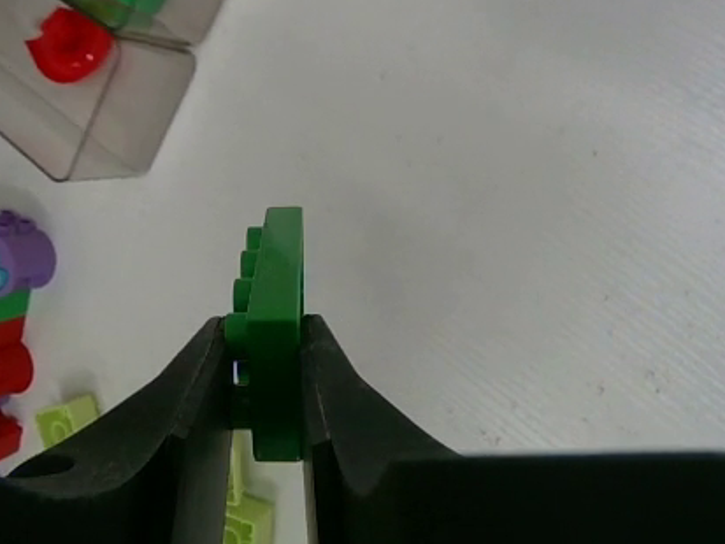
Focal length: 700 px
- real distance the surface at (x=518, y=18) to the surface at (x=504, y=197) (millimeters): 74
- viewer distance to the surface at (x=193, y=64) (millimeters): 347
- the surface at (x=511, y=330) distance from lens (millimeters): 310
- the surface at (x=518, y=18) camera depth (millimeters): 288
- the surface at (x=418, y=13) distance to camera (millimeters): 302
